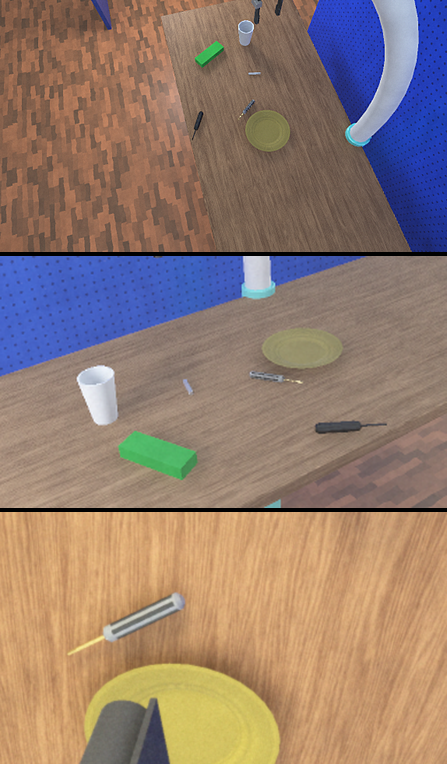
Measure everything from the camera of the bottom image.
camera range to the spot at pixel column 196, row 717: 19in
the screwdriver at column 138, row 620 observed depth: 17in
range to the plate at column 200, row 729: 20in
nearest pick (the spot at pixel column 223, row 657, the spot at pixel column 96, row 519): the spot at pixel column 96, row 519
camera-to-spot at pixel column 321, row 649 distance: 17in
the spot at pixel column 403, row 646 z-depth: 17in
